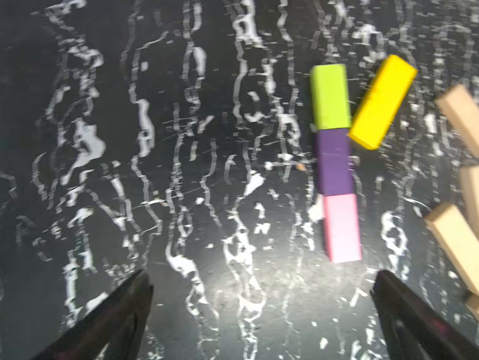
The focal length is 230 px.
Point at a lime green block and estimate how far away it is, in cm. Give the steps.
Pixel: (327, 75)
Opposite edges: (327, 64), (333, 128)
Apparent size = √((333 - 327)² + (128 - 64)²) = 64 px
True size ≈ 6.0 cm
Depth = focal length · true size / apparent size = 230 · 6.0 / 64 = 21.6 cm
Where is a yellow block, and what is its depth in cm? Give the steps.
Pixel: (380, 104)
Opposite edges: (359, 144), (403, 60)
Apparent size = √((403 - 359)² + (144 - 60)²) = 95 px
True size ≈ 9.4 cm
Depth = focal length · true size / apparent size = 230 · 9.4 / 95 = 22.8 cm
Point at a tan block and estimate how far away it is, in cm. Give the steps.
Pixel: (445, 221)
Opposite edges: (449, 258), (477, 240)
Apparent size = √((477 - 449)² + (258 - 240)²) = 33 px
True size ≈ 3.3 cm
Depth = focal length · true size / apparent size = 230 · 3.3 / 33 = 23.0 cm
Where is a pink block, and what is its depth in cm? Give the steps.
Pixel: (341, 219)
Opposite edges: (338, 195), (344, 261)
Apparent size = √((344 - 338)² + (261 - 195)²) = 66 px
True size ≈ 6.0 cm
Depth = focal length · true size / apparent size = 230 · 6.0 / 66 = 20.9 cm
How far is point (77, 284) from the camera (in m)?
0.21
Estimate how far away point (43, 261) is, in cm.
21.2
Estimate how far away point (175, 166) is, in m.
0.23
